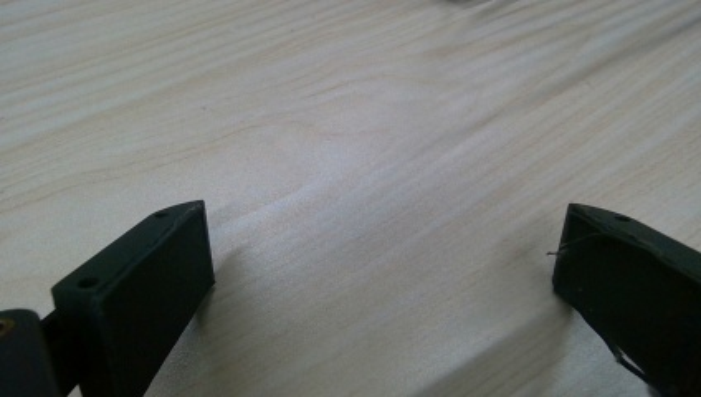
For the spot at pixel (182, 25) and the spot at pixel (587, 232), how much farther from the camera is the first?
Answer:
Approx. 75 millimetres.
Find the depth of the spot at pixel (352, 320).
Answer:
Approx. 93 millimetres.
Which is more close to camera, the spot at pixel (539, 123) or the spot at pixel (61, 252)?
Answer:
The spot at pixel (61, 252).
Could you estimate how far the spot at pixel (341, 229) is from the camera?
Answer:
Approx. 105 millimetres.
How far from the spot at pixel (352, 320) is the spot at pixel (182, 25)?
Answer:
Approx. 134 millimetres.
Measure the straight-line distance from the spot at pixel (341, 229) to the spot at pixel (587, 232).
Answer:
Approx. 60 millimetres.
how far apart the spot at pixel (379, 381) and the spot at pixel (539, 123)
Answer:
Approx. 98 millimetres.
